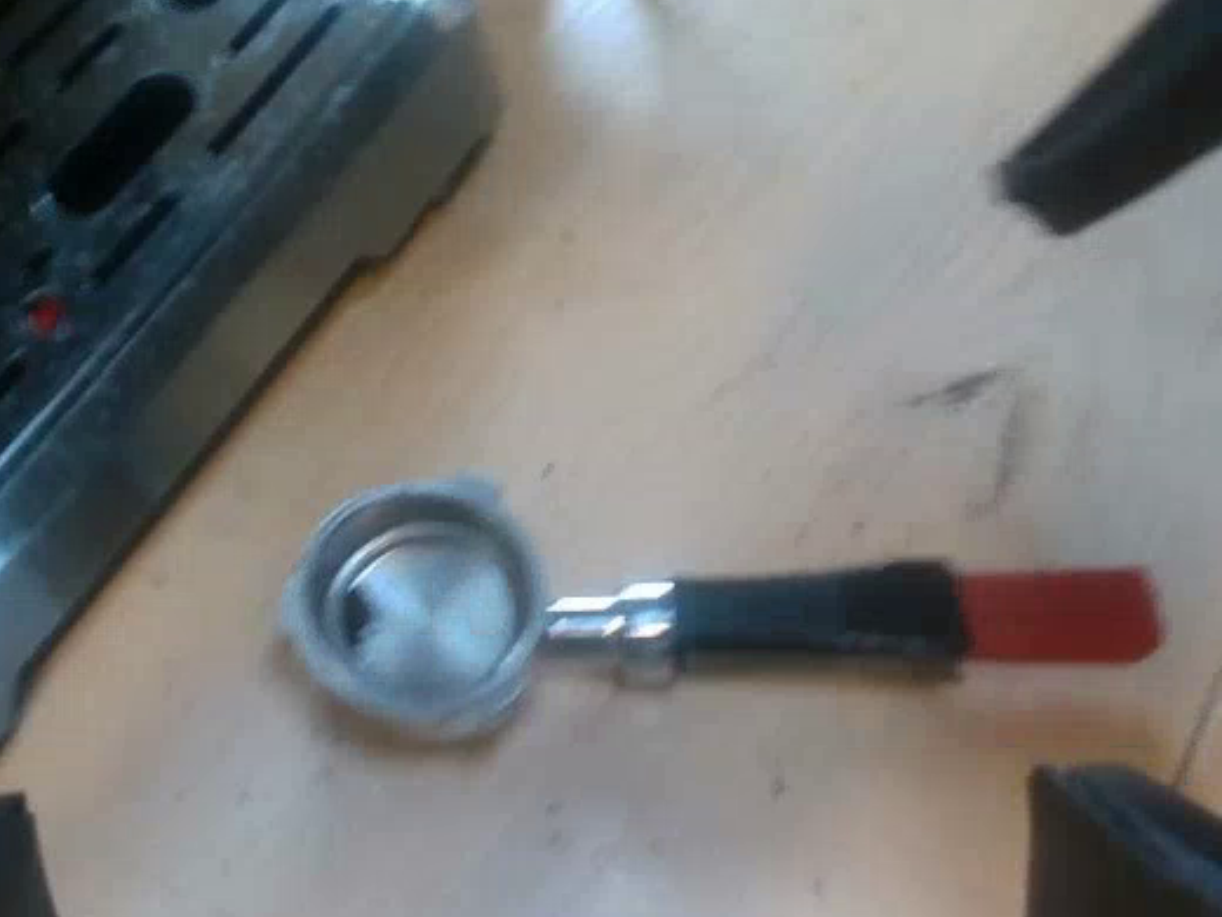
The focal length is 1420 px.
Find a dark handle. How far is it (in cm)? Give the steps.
Position in the image: (896, 610)
Endpoints: (675, 612), (959, 612)
Size in the image = 959 - 675 = 284 px
Actual size: about 6.6 cm
Distance from the camera = focal length * actual size / size in the image = 1420 * 6.6 / 284 = 33.0 cm
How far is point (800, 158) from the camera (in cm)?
44.6
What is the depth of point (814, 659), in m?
0.367
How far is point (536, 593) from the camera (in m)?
0.331
